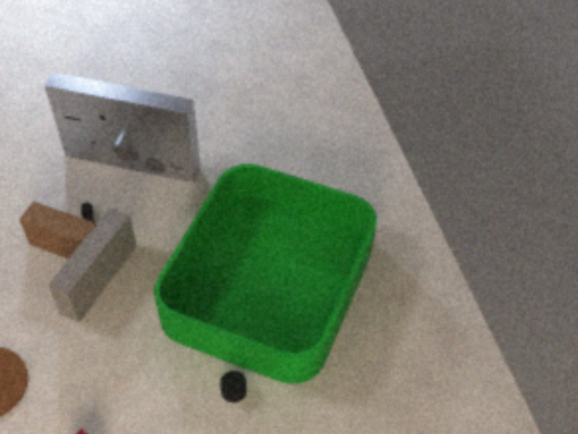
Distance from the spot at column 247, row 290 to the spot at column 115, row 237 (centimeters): 16.7
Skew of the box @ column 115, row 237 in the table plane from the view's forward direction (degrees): 25
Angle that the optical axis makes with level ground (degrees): 51
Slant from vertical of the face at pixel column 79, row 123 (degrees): 0
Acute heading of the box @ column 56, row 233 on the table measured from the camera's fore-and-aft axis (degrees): 69
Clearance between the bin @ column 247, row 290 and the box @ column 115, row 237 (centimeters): 7.0
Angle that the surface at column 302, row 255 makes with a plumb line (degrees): 90
